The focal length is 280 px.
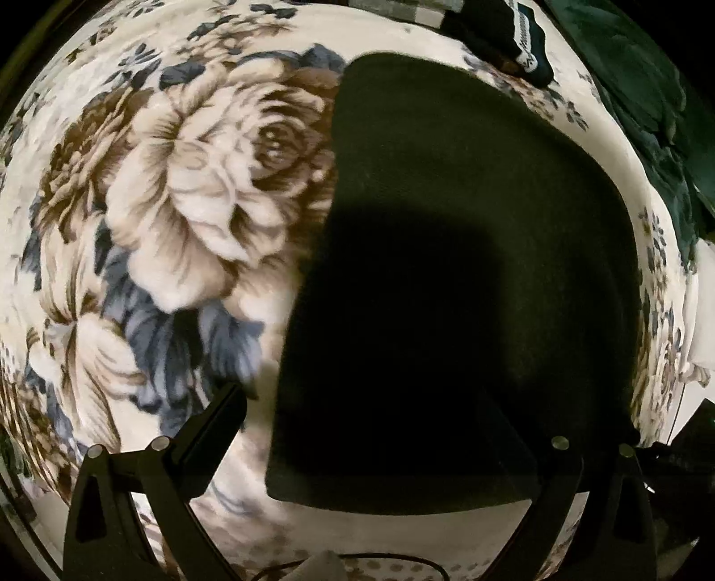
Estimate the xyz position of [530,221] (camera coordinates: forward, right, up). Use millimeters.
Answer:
(134, 101, 48)

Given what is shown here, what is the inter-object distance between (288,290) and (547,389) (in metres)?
0.153

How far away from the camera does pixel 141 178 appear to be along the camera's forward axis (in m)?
0.128

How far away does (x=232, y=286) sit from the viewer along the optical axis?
0.141 m

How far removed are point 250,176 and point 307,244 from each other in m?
0.059

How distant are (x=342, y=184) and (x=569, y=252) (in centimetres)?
14.7

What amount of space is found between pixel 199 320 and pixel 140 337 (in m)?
0.043

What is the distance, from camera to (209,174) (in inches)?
5.60

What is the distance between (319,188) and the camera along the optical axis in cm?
15.3

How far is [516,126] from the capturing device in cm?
13.9

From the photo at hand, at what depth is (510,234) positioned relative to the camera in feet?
0.436

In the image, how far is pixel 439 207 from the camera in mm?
137

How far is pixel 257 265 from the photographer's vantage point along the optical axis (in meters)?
0.144

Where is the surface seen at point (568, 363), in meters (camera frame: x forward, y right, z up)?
(0.122, 0.121, -0.034)

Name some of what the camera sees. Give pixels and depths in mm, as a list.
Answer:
- floral blanket (188, 188): 140 mm
